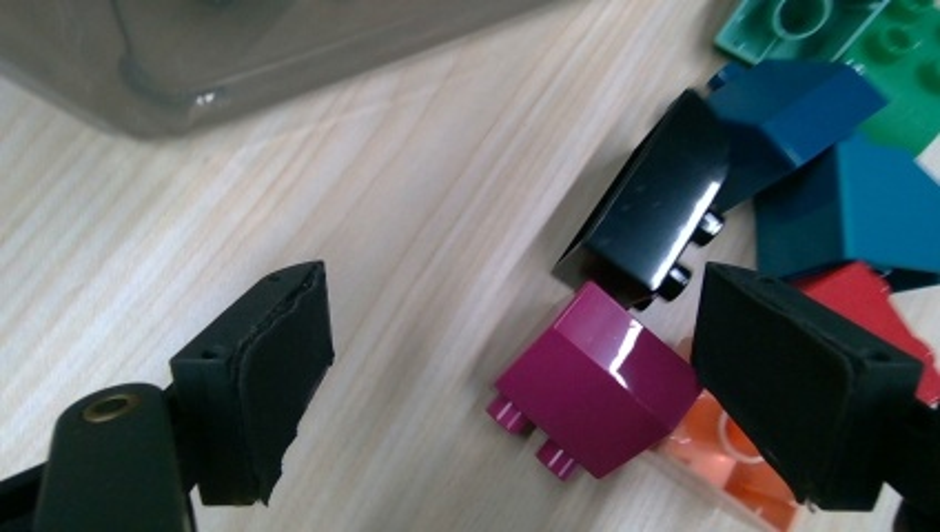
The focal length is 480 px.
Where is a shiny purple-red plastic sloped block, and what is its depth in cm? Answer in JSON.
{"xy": [599, 384], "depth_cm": 10.0}
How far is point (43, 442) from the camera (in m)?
0.12
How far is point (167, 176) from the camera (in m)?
0.14
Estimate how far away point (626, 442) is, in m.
0.10
